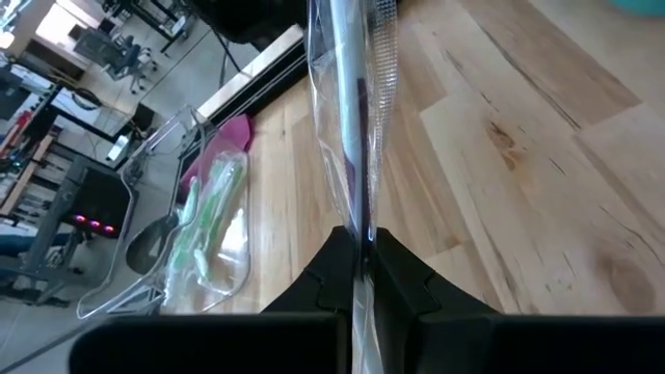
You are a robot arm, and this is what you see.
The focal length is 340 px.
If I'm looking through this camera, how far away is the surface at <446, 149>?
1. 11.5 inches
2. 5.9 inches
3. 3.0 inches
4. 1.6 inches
1. 11.5 inches
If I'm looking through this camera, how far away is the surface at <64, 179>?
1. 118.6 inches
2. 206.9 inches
1. 118.6 inches
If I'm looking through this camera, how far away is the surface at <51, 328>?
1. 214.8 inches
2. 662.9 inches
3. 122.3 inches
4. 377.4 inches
3. 122.3 inches
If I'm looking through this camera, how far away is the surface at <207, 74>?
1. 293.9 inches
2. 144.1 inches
2. 144.1 inches
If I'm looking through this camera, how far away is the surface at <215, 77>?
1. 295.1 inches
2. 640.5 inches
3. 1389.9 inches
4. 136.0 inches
4. 136.0 inches
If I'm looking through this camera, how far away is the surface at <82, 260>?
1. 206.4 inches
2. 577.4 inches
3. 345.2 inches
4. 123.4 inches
4. 123.4 inches
